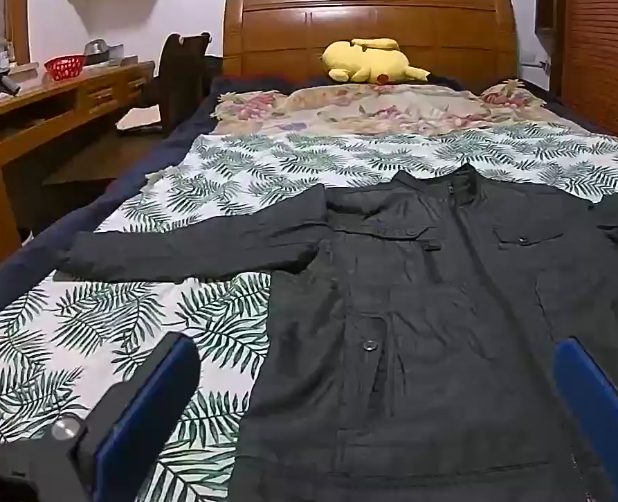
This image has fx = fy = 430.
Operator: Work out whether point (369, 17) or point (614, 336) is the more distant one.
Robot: Point (369, 17).
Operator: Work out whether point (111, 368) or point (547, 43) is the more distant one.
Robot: Point (547, 43).
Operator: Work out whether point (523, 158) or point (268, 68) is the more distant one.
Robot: Point (268, 68).
